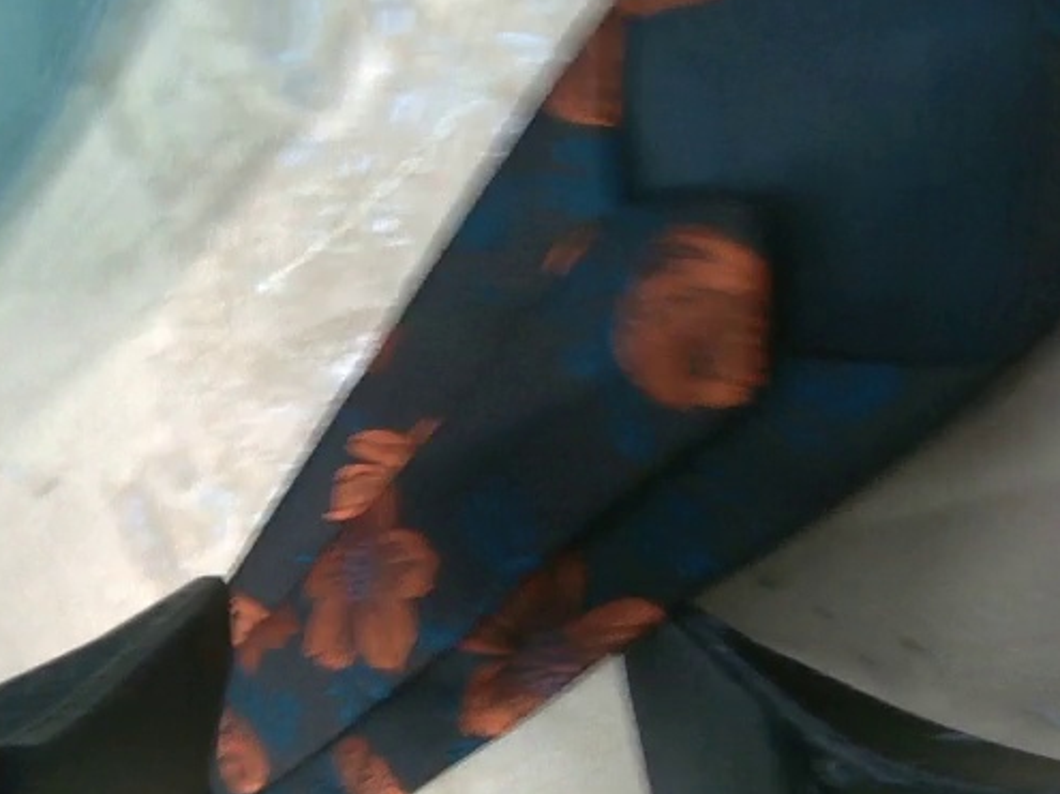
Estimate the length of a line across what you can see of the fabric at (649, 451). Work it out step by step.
True size ≈ 7.2 cm
Opposite edges: (417, 289), (777, 540)
Size in pixels = sqrt((777 - 417)^2 + (540 - 289)^2) = 439 px
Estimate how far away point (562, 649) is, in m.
0.139
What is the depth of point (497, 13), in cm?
12.7
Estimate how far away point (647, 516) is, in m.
0.123
